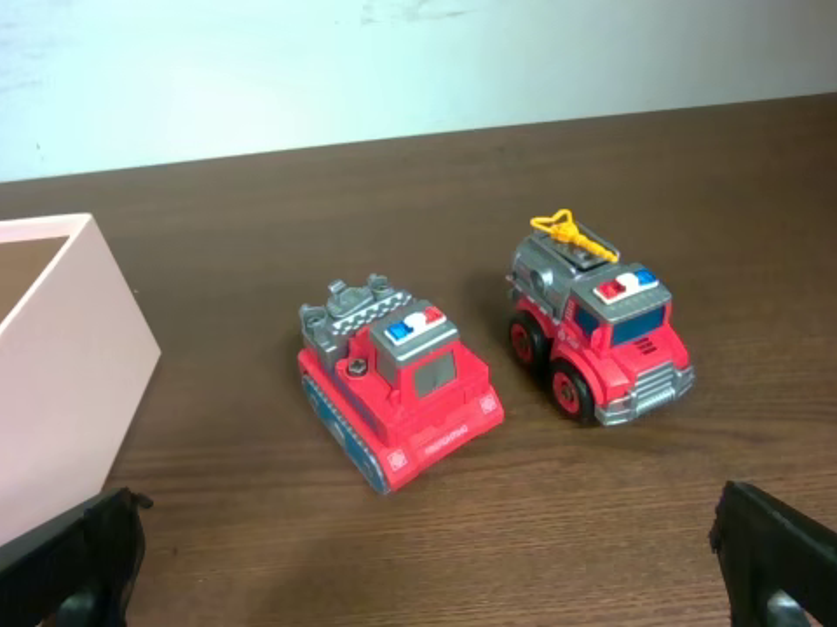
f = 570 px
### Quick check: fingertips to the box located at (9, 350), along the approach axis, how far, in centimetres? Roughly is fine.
12 centimetres

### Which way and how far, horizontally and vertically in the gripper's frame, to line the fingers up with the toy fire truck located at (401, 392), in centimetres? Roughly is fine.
1 centimetre to the left and 6 centimetres down

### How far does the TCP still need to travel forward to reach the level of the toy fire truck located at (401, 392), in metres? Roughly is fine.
0.13 metres

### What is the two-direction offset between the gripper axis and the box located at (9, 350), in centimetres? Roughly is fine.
16 centimetres to the left, then 4 centimetres down

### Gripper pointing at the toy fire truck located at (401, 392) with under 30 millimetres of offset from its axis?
no

